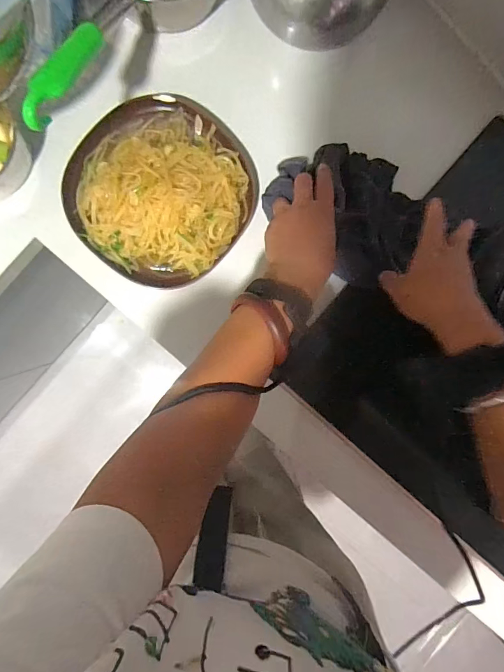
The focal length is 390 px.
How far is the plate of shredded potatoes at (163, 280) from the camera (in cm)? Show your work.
Opposite edges: (91, 128), (230, 250)
Actual size ≈ 21.5 cm
Size in pixels = sqrt((230 - 91)^2 + (250 - 128)^2) = 185 px
Depth = focal length * actual size / size in pixels = 390 * 21.5 / 185 = 45.3 cm
